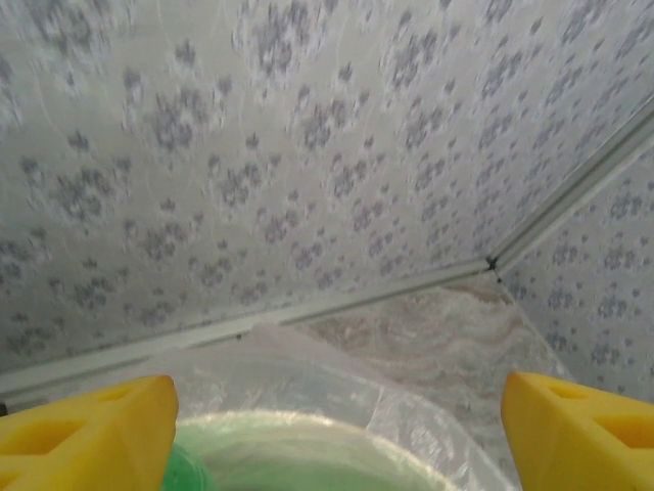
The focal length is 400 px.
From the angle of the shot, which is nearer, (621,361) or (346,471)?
(346,471)

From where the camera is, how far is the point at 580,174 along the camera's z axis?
663mm

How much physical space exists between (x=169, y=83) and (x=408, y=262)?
48.9 centimetres

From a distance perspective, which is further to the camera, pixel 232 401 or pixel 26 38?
pixel 26 38

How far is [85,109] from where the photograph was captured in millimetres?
234

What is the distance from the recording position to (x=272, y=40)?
251 millimetres

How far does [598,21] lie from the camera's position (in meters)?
0.380

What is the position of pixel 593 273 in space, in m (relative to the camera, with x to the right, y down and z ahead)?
(0.458, 0.048, 0.696)

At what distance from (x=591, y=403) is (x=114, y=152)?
28.6 cm

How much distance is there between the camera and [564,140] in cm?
55.6

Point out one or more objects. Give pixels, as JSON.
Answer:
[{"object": "blurred green bottle", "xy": [184, 472]}]

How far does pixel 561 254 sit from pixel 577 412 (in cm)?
77.0

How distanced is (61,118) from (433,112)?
29.9 cm

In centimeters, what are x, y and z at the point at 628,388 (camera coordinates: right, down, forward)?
(50.4, 24.1, 67.3)

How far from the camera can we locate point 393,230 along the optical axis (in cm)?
54.4

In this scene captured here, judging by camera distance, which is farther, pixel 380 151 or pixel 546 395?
pixel 380 151

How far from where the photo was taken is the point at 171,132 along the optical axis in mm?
272

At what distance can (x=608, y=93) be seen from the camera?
1.649 feet
